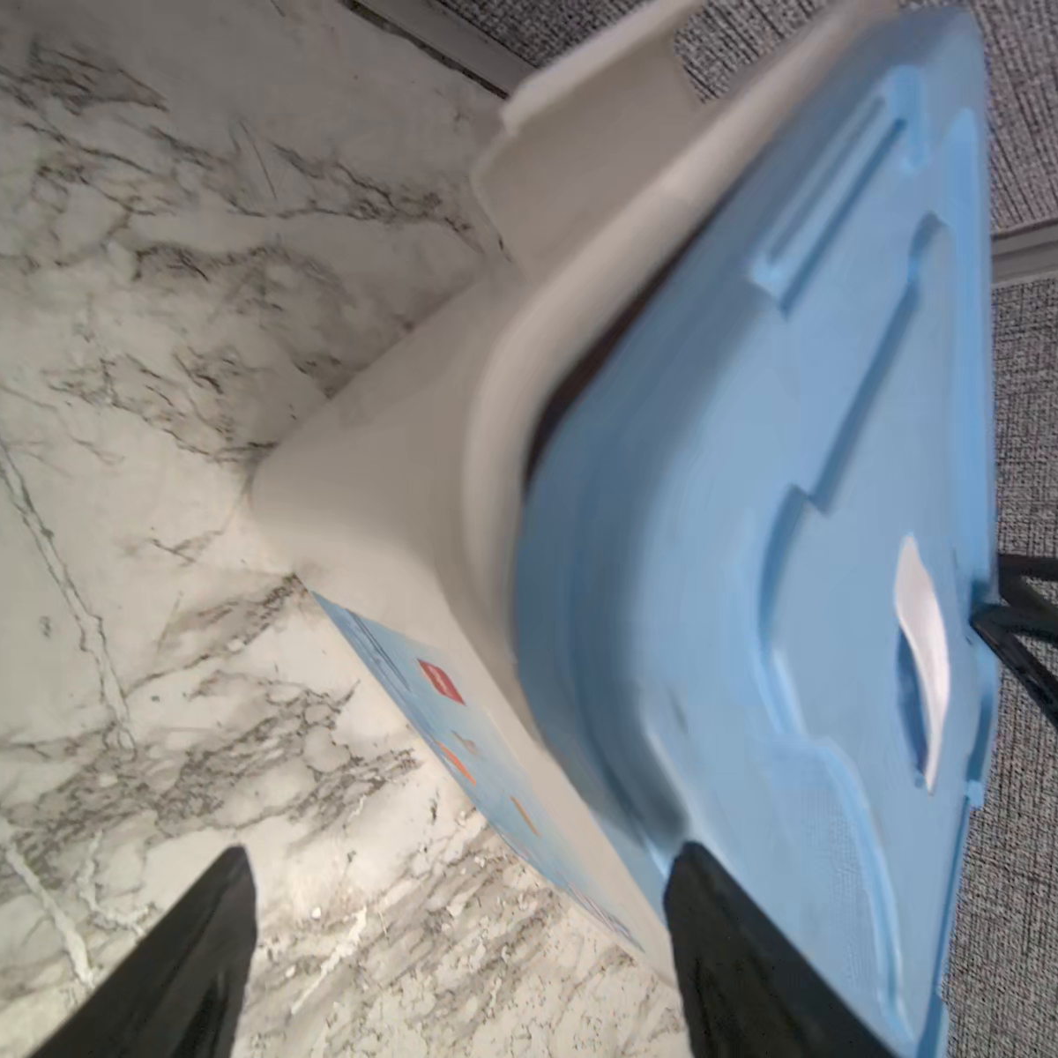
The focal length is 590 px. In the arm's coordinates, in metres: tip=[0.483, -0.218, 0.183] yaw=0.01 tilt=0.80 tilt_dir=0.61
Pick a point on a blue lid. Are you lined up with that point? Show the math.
Blue lid: at (760, 541)
Spot straight below the gripper: (162, 675)
Offset right in the image: about 0.049 m
Offset up in the image: about 0.051 m
Image right, in the arm's axes = (cos(yaw), sin(yaw)) = (cos(0.01), sin(0.01)) = (1.000, 0.010)
Image up, in the arm's axes = (-sin(yaw), cos(yaw)) = (-0.010, 1.000)
Move = offset right * image right + offset up * image up = 0.049 * (1.000, 0.010) + 0.051 * (-0.010, 1.000) = (0.048, 0.051) m
New position = tip + move = (0.483, -0.218) + (0.048, 0.051) = (0.531, -0.167) m
Length of the move = sqrt(0.048^2 + 0.051^2) = 0.070 m
Lined up (within 0.02 m)? 0.070 >= 0.02, so no
